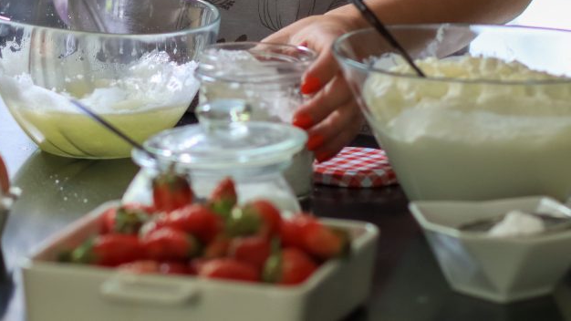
The range from the camera to the glass jar of flour at (261,88) is 1.47 m.
The distance between the camera and the glass bowl with white cream at (94,62) comes out to 1.60 m.
The image puts point (436,11) at a depth of 1.74 m.
Between point (72,108) and the pile of strawberry at (210,236), the object deeper in the scene is point (72,108).
The estimated depth of the glass jar with lid at (223,155) from the camera is 1.28 m.
Along the camera's viewing axis, point (122,170) is 1.57 m out.
The camera is separated from point (113,71) by 1.61 m.
